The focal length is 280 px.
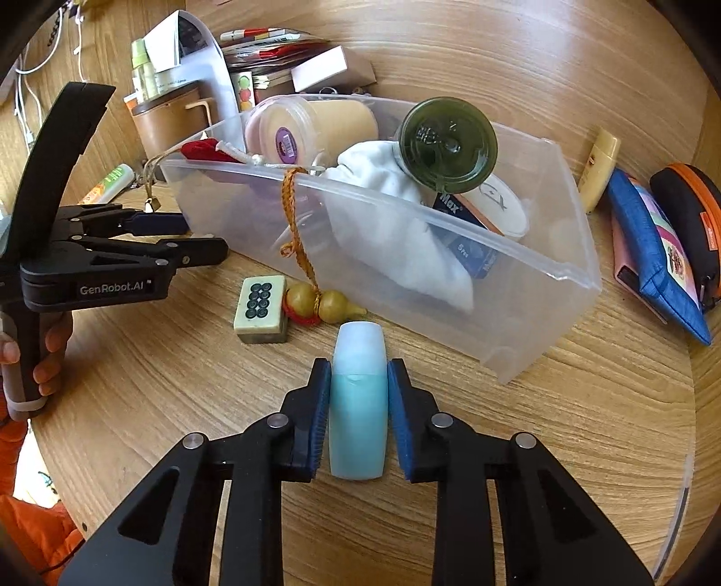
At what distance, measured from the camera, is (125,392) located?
11.6 centimetres

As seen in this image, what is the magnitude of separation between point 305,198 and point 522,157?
6.97 inches

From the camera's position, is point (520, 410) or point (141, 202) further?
point (141, 202)

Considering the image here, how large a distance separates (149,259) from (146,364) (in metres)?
0.068

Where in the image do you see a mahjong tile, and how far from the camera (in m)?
(262, 307), 0.135 m

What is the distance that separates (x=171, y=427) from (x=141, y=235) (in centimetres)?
14.8

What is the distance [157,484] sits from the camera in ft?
0.147

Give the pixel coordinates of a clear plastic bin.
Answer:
(532, 280)

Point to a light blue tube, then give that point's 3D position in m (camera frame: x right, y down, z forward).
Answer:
[358,397], at (0.001, 0.038, 0.103)

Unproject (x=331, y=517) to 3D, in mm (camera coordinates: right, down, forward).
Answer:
(-10, 90, 89)

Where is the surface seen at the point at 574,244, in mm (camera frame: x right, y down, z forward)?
(85, -21, 83)

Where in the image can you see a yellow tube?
[600, 167]

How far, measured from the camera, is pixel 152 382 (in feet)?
0.402

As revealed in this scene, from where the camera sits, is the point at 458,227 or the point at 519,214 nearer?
the point at 458,227

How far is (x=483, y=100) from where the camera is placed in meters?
0.234

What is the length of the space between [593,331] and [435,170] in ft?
0.508

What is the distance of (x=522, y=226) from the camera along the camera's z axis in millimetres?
145

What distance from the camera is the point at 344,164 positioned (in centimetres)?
13.2

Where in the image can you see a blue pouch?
(654, 253)

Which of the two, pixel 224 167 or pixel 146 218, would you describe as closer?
pixel 224 167

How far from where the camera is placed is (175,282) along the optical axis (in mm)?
168

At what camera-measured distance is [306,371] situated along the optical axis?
0.429 ft

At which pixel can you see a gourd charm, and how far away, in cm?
[320, 304], 13.9 cm
